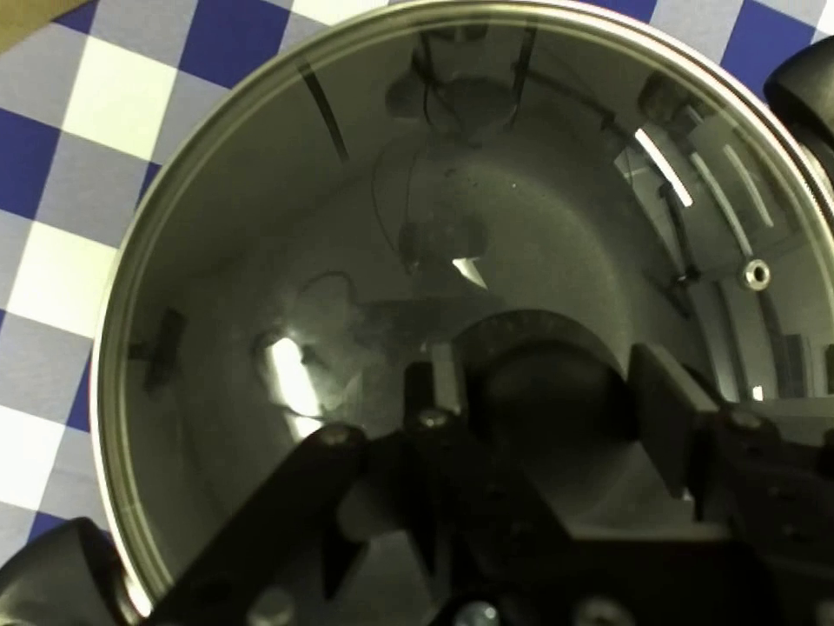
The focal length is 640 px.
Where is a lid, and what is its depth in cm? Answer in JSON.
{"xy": [486, 159], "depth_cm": 28.1}
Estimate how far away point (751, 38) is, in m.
0.310
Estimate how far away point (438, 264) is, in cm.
28.6
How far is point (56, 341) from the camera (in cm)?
29.6
